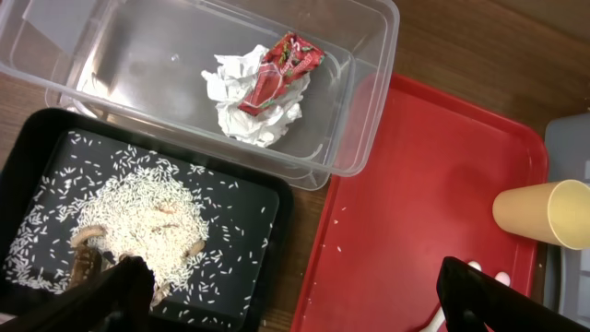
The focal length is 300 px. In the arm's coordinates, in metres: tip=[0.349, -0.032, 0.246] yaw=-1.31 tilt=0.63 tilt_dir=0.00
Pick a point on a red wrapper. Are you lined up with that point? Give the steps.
Red wrapper: pixel (293, 58)
Spot straight below the gripper: (252, 228)
Offset right in the picture ≈ 0.040 m
Offset up in the picture ≈ 0.197 m
Picture right, in the arm's axes = (cos(yaw), sin(yaw)) = (cos(-1.31), sin(-1.31)) = (0.258, -0.966)
Picture up, in the arm's axes = (-sin(yaw), cos(yaw)) = (0.966, 0.258)
Move = offset right × picture right + offset up × picture up = 0.040 × (0.258, -0.966) + 0.197 × (0.966, 0.258) = (0.201, 0.012) m
Goal = tip + move = (0.349, -0.032) + (0.201, 0.012) = (0.550, -0.020) m
Distance to move = √(0.201² + 0.012²) = 0.201 m
Lined up (within 0.02 m)? 0.201 ≥ 0.02, so no
